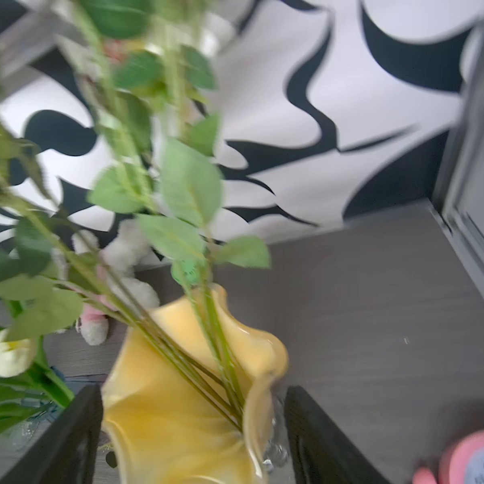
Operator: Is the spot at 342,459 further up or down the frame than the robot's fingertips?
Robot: The spot at 342,459 is further down in the frame.
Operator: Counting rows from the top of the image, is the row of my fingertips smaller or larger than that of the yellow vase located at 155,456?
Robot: The row number is smaller for the fingertips.
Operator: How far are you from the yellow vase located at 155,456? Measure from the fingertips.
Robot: Something like 14.0 centimeters.
